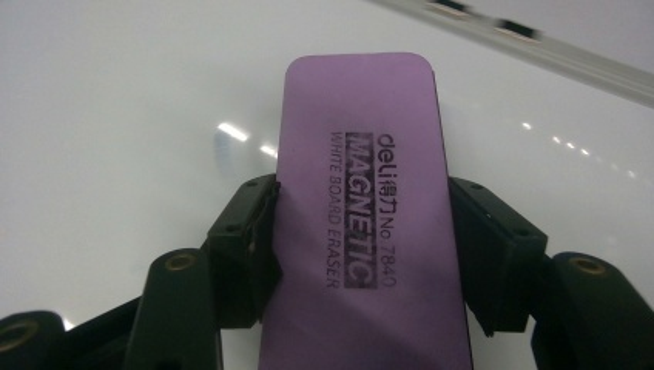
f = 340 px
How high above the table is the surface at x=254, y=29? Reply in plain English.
Its height is 0 mm.
